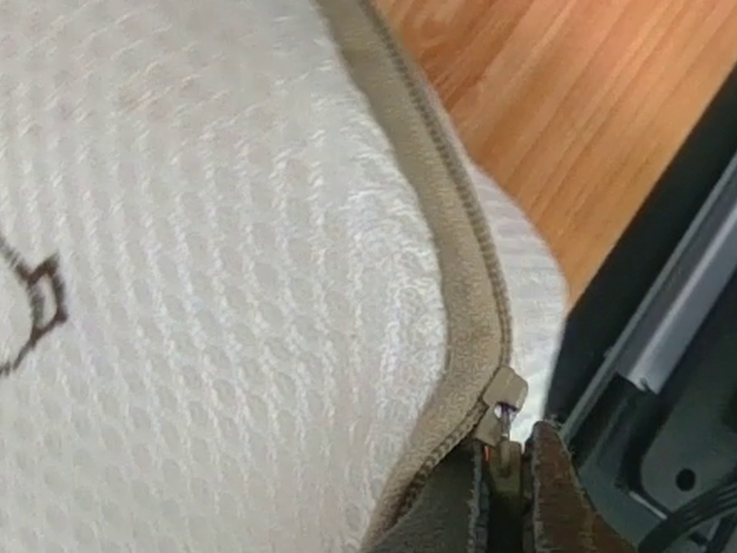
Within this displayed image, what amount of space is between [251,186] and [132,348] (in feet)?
0.087

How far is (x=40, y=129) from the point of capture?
0.152m

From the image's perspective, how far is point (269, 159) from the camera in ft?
0.464

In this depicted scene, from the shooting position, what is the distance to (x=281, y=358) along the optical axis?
0.458 ft

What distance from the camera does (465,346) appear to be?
5.12 inches

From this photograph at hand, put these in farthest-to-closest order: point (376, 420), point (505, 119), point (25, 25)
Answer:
1. point (505, 119)
2. point (25, 25)
3. point (376, 420)

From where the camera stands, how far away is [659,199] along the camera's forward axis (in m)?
0.298

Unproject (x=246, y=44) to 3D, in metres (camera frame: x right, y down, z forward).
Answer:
(-0.015, -0.030, 0.144)

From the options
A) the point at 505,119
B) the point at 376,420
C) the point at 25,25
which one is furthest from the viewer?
the point at 505,119

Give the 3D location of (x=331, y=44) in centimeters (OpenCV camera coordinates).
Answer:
(-0.4, -3.0, 14.2)

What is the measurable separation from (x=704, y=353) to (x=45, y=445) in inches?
7.62

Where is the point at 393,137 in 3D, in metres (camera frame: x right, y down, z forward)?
(0.004, -0.017, 0.138)

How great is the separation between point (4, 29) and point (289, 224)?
49 millimetres

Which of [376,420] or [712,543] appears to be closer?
[376,420]

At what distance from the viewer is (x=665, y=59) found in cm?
29.8

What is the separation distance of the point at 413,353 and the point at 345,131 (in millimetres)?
30

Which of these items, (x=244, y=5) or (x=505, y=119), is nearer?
(x=244, y=5)

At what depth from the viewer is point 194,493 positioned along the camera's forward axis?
0.144 m

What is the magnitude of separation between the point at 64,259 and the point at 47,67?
0.026 m

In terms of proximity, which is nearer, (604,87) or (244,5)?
(244,5)

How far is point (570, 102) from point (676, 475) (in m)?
0.105

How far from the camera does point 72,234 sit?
15.0 cm

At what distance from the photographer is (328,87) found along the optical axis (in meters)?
0.141
